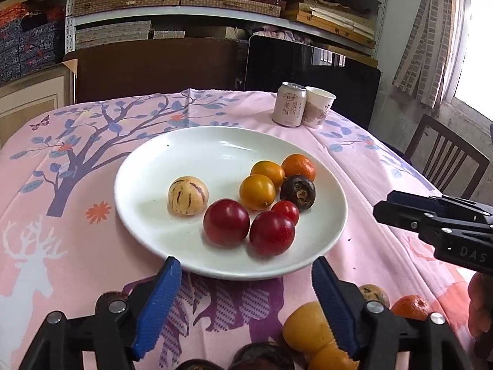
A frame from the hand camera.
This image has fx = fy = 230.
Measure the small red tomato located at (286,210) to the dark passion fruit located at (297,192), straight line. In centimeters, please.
4.0 centimeters

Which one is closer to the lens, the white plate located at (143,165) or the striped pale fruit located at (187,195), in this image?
the striped pale fruit

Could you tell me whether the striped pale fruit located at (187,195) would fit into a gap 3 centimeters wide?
no

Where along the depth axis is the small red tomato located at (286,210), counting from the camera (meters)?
0.218 meters

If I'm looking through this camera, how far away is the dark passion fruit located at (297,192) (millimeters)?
249 millimeters

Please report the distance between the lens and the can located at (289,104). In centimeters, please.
45.1 centimeters

